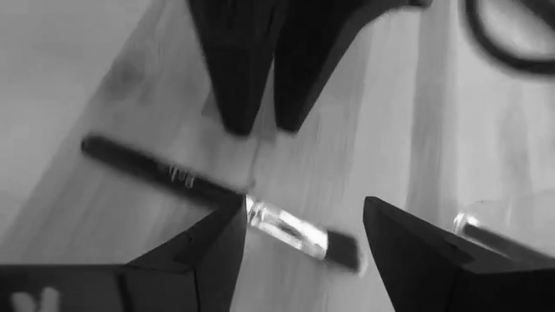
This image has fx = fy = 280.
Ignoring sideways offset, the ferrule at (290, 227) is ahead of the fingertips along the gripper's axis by 0.6 in.
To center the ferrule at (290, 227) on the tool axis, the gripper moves 0.2 in left and 0.9 in down.
